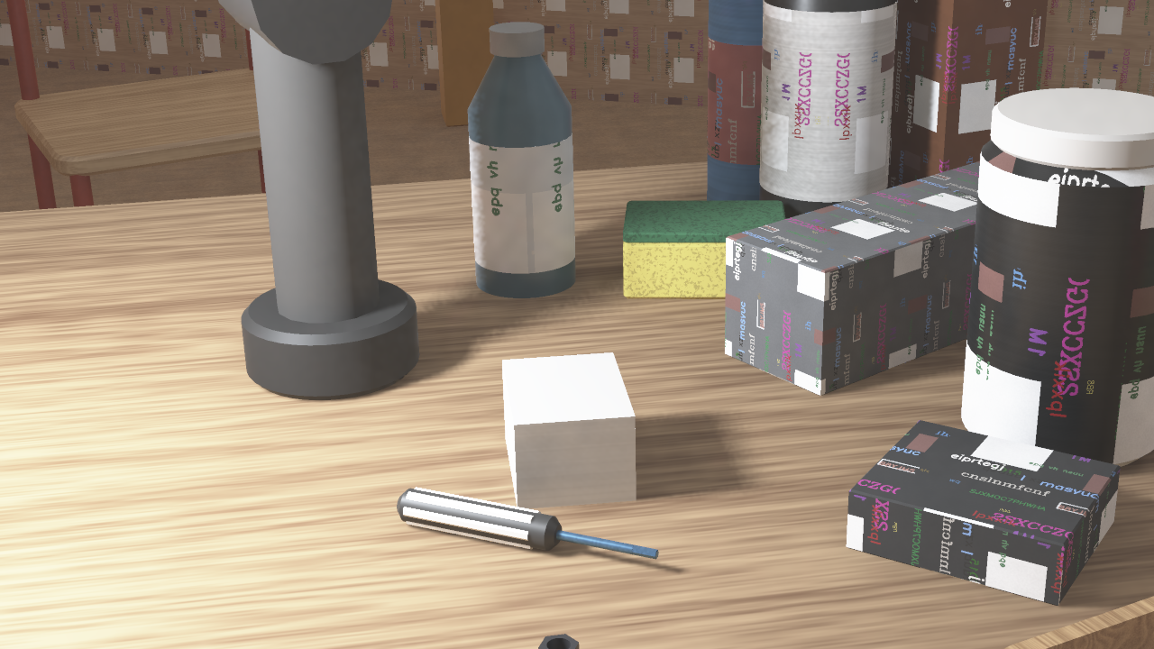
| viewer distance to the box seen at (984, 510) (m) | 0.621 |
| the bottle seen at (521, 170) distance from lens (m) | 0.884 |
| closest between point (136, 80) and the sponge seen at (685, 245) | sponge seen at (685, 245) |
| farther of point (852, 59) and the jar seen at (1065, 276) | point (852, 59) |
